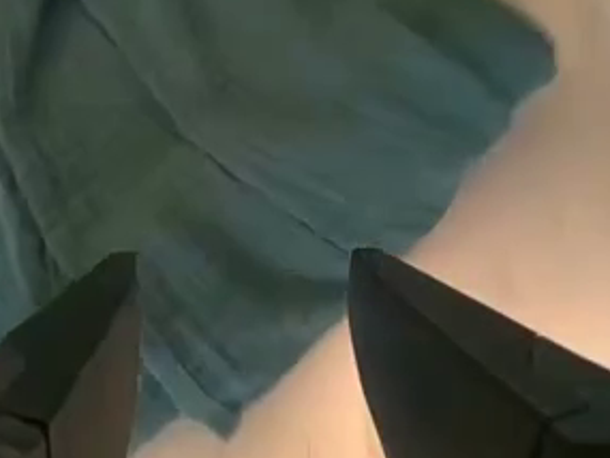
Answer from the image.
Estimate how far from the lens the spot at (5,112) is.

roughly 0.238 meters

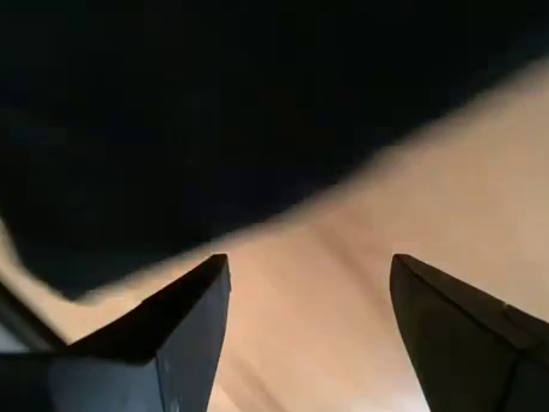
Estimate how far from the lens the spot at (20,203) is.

roughly 0.193 meters

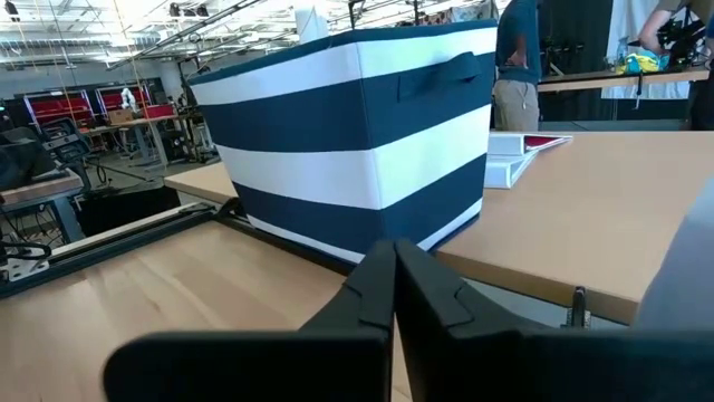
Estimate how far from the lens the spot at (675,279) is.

roughly 0.364 meters

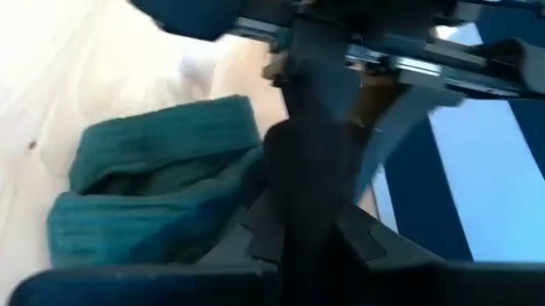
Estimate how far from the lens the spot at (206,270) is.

roughly 0.035 meters

